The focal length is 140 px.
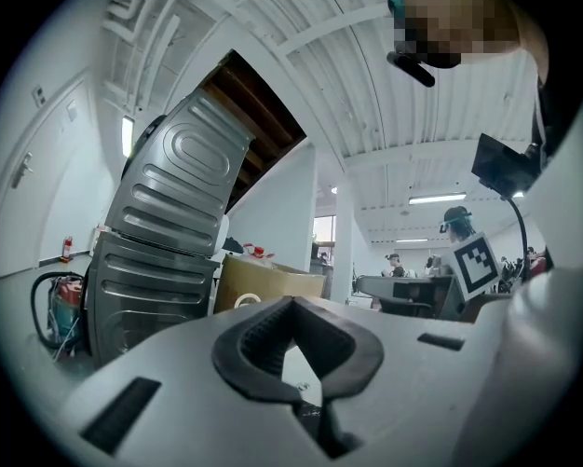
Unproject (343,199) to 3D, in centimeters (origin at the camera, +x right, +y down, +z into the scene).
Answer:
(86.1, -57.4, 223.3)

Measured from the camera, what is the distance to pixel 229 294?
0.815 metres

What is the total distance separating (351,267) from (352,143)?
1.823 m

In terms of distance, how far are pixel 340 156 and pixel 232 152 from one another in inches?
64.84

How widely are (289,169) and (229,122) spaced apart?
1.207 meters

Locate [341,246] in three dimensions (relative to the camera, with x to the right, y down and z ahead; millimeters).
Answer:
(748, 198, 2048)

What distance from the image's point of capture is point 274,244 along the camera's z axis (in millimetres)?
1513

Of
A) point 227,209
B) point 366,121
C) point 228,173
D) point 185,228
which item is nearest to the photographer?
point 185,228

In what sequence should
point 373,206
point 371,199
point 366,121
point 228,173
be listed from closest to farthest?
point 228,173 < point 366,121 < point 371,199 < point 373,206

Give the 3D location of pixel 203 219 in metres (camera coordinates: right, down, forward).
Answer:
(-0.402, -0.063, 0.583)

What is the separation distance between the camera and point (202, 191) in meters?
0.575

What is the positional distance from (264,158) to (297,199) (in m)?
0.829

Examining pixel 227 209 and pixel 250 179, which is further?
pixel 227 209

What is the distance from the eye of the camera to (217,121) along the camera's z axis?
1.954 feet

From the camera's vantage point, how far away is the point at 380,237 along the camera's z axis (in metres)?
4.400

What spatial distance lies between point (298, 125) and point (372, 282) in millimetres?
1999

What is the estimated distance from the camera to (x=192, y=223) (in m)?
0.540

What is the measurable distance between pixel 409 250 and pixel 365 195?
3068 mm

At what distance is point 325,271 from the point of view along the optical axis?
1.866m

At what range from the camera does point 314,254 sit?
168.3cm

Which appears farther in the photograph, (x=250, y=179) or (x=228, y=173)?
(x=250, y=179)

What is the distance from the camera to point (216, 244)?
25.65 inches

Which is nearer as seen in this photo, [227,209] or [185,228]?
[185,228]
